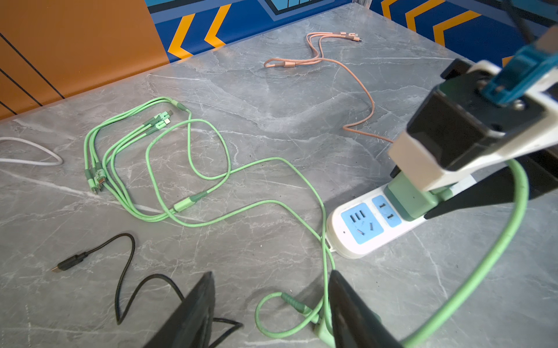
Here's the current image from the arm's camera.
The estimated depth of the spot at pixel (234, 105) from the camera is 339 mm.
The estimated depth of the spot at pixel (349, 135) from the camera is 309 mm.
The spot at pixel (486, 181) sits 136 mm from the camera.
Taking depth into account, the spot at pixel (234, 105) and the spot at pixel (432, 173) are 302 mm apart.
